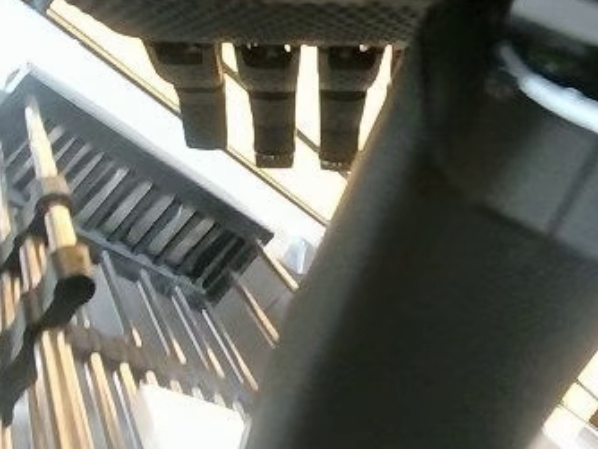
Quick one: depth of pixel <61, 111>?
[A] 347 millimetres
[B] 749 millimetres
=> A
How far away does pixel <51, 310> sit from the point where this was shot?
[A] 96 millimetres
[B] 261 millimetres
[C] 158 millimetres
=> C
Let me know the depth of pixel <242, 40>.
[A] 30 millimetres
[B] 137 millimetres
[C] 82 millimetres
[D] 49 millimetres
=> C
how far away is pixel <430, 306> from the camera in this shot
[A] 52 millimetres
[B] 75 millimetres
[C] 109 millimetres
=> A
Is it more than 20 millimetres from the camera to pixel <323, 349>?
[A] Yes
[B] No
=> A
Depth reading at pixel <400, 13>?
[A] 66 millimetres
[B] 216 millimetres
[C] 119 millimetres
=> A
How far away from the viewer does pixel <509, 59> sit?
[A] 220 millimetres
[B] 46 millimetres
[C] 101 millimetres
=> B
